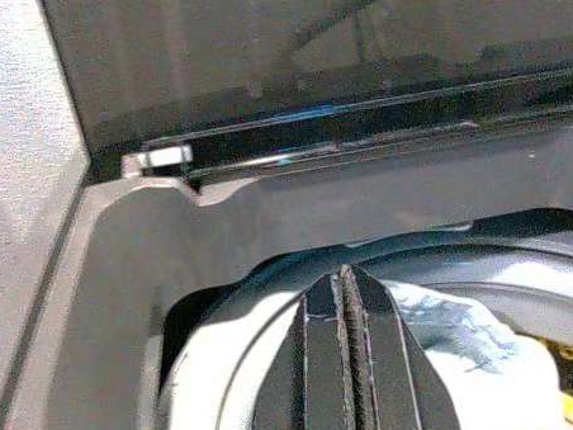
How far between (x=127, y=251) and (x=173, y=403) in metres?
0.110

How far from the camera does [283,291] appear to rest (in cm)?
42.4

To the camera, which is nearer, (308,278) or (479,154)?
(479,154)

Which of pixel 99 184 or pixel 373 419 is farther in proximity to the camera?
pixel 99 184

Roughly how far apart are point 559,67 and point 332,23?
164 millimetres

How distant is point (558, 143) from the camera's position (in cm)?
36.6

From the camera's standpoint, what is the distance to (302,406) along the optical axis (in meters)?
0.075

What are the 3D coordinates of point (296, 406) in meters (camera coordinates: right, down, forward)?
(0.001, 0.028, 0.075)

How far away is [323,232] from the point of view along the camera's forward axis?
1.239 ft

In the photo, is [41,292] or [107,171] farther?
[107,171]

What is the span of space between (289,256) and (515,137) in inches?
7.72

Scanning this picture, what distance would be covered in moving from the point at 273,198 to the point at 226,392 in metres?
0.138

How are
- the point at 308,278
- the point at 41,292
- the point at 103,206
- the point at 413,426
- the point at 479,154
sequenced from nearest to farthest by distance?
the point at 413,426 < the point at 41,292 < the point at 103,206 < the point at 479,154 < the point at 308,278

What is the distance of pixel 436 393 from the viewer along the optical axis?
7.5 centimetres

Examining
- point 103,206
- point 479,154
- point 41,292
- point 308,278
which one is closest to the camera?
point 41,292

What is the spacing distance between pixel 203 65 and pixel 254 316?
19.2cm

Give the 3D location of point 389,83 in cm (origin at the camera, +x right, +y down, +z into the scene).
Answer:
(7.0, -9.0, 35.4)

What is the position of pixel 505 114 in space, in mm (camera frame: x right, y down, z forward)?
(151, -69, 360)

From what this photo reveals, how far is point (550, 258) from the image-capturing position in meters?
0.447

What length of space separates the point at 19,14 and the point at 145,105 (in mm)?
215

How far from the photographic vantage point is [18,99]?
479mm

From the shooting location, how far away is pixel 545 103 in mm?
362

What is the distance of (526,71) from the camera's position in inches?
14.20
